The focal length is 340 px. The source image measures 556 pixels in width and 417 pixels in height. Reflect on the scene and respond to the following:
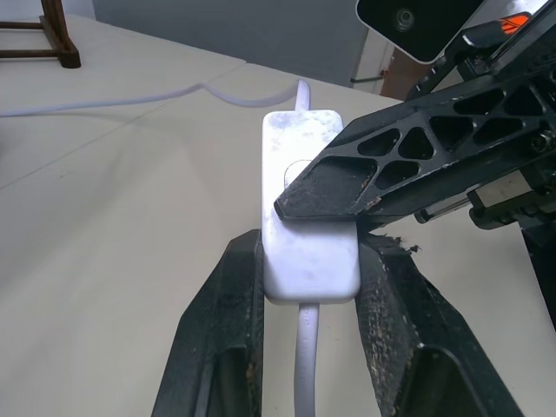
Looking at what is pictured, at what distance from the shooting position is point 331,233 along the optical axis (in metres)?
0.09

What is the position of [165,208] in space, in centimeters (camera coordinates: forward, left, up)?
(26.2, 8.6, 0.1)

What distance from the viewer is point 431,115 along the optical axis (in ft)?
0.27

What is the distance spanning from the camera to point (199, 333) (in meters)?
0.06

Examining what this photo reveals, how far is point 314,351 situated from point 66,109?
39.1 cm

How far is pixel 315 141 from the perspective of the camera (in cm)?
10.5

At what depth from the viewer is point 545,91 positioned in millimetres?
84

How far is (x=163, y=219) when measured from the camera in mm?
252

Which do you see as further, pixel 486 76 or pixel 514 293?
pixel 514 293

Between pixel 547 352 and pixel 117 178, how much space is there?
0.33 metres

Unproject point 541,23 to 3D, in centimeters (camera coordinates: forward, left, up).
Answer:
(8.9, -6.9, 4.9)

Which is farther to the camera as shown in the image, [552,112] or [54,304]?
[54,304]

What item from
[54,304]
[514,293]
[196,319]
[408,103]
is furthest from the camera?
[514,293]

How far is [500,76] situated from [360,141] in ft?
0.15

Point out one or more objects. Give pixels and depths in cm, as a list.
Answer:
- small white switch [309, 252]: 8.8 cm

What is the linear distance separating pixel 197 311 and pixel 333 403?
0.358ft

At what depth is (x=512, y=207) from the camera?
4.30 inches

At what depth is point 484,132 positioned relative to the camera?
8.2cm
